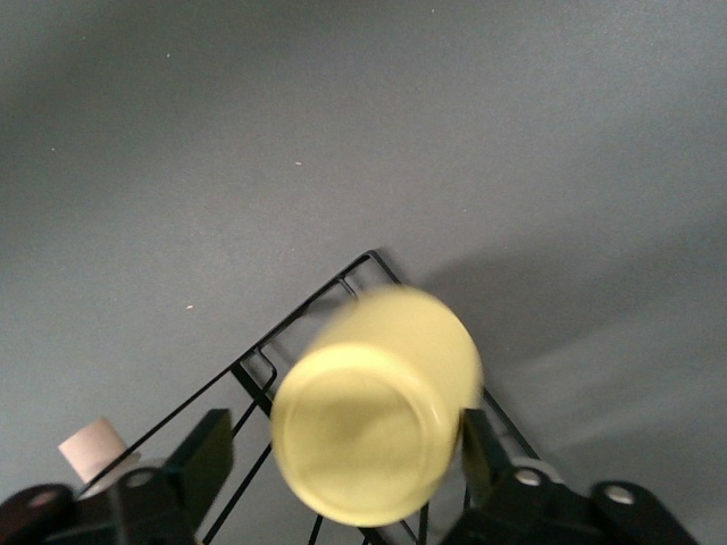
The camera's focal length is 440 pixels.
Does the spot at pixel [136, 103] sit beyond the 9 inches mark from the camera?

Yep.

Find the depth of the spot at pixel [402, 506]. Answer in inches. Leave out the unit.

5.5

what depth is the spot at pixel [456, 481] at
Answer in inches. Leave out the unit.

11.8

